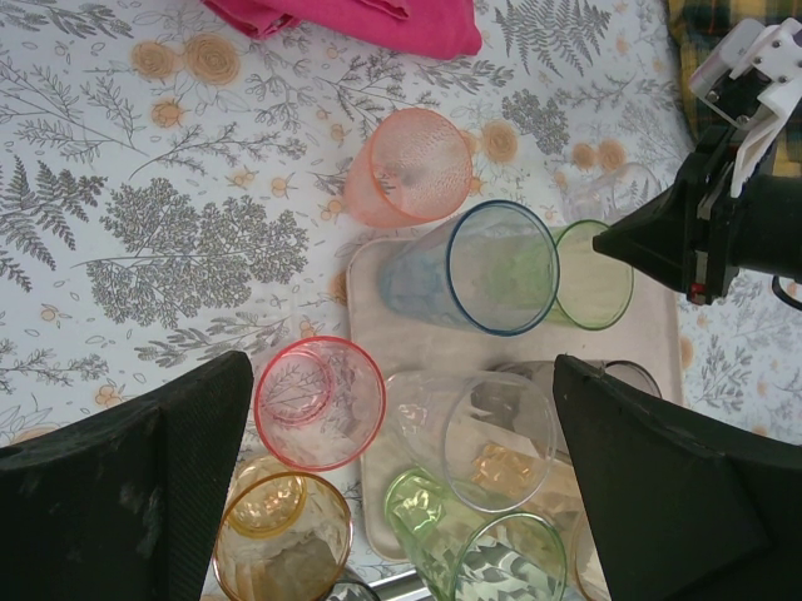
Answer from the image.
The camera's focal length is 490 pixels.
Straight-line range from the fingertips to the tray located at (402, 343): 0.27 meters.
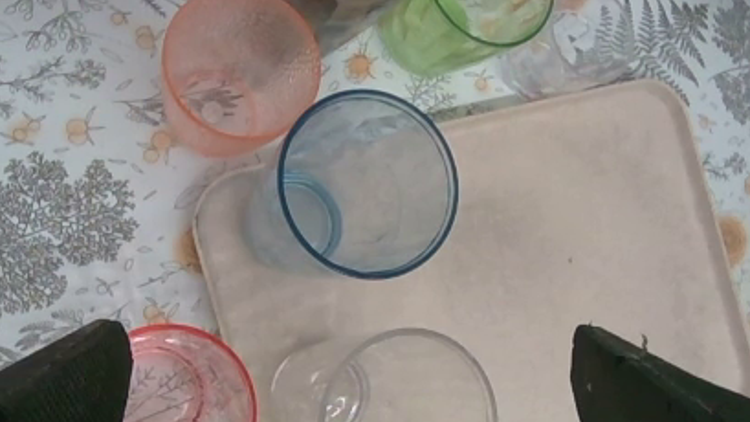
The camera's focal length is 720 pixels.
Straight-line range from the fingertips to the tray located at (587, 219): 0.41 meters.
